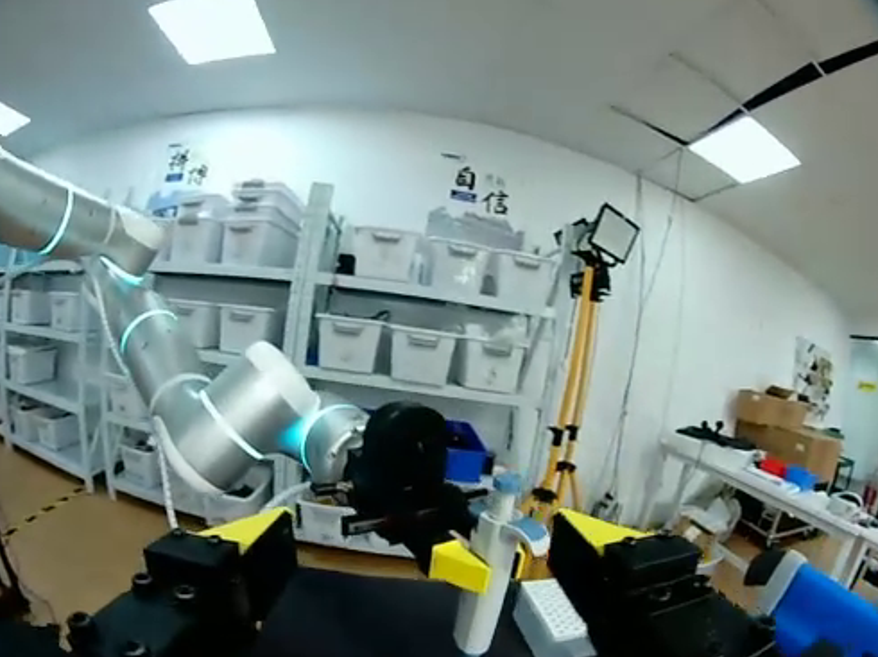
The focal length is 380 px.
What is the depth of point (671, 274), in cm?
227.7
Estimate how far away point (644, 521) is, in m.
2.209
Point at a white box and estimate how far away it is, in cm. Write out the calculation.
Position in the image: (348, 339)
Opposite edges: (320, 340), (376, 348)
Span in pixels = sqrt((376 - 320)^2 + (348 - 340)^2) = 57 px
Real span ≈ 24.8 cm
Depth = focal length * real span / span in pixels = 380 * 24.8 / 57 = 165.3 cm
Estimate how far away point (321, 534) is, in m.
1.666
